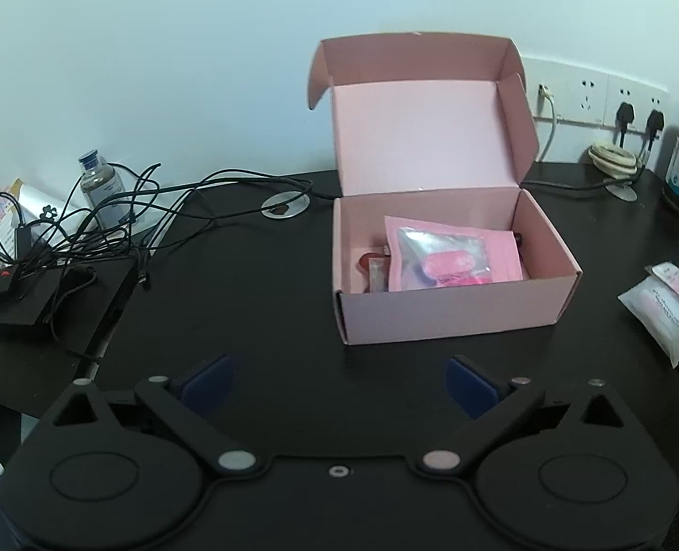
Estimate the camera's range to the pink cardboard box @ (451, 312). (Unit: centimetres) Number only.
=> 22.9
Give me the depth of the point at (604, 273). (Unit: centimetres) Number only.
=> 27.1
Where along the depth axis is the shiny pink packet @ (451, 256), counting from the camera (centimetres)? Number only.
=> 25.7
